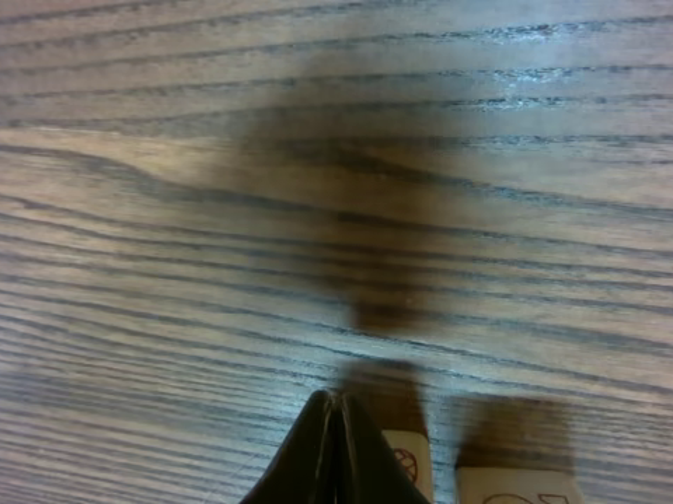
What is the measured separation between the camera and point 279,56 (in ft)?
0.336

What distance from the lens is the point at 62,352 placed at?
13.0cm

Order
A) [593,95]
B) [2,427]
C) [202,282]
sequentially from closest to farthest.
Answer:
[593,95] < [202,282] < [2,427]

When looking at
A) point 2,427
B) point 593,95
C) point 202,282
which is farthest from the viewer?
point 2,427

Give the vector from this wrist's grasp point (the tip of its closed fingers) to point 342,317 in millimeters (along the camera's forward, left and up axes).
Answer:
(20, -2, 18)

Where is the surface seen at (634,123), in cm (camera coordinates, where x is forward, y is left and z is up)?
(9.5, -6.3, 2.7)

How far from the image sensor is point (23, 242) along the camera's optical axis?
0.124 meters

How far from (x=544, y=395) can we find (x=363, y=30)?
0.315 feet

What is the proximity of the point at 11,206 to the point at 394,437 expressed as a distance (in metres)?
0.120

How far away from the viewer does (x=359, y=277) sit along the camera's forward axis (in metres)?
0.112

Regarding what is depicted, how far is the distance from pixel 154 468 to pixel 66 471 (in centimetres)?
3.1

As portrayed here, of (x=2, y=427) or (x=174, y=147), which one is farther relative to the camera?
(x=2, y=427)

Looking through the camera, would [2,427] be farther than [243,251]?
Yes

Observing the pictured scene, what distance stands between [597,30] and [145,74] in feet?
0.330

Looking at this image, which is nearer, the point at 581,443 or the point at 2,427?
the point at 581,443

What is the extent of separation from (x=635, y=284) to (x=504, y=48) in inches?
2.38

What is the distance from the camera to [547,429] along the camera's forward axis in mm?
114

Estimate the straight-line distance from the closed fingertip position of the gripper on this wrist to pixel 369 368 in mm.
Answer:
24

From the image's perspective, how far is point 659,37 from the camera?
0.297ft

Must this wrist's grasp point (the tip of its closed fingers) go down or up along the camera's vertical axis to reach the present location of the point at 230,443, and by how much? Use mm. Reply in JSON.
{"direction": "down", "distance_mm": 20}

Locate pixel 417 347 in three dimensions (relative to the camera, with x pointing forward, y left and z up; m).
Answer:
(0.114, -0.020, -0.024)

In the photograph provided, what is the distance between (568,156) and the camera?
0.322ft

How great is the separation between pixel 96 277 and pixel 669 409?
14.9 centimetres

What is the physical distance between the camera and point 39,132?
0.378ft

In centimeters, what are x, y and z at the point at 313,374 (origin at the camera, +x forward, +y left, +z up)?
(12.0, 0.6, -3.2)

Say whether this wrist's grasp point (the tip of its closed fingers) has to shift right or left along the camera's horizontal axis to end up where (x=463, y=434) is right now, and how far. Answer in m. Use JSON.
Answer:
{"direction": "right", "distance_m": 0.034}

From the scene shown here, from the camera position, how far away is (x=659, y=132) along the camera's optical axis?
3.72 inches
